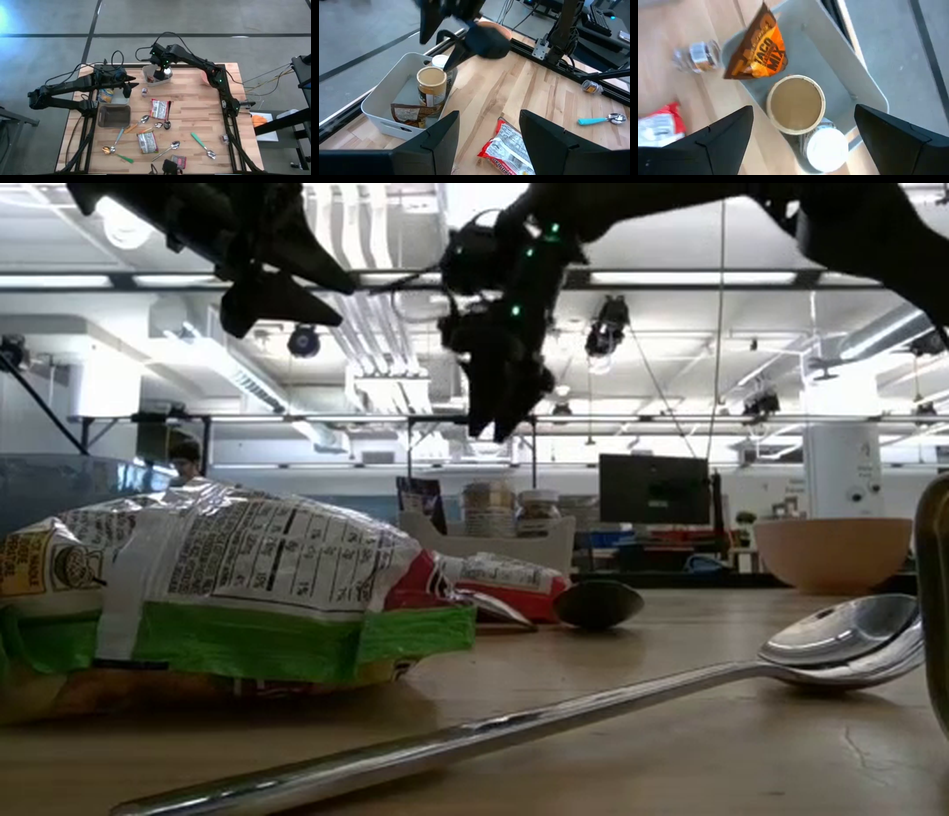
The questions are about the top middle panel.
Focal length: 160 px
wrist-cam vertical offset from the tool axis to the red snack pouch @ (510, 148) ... down 0.180 m
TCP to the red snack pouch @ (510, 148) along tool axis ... 0.176 m
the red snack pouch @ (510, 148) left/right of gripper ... right
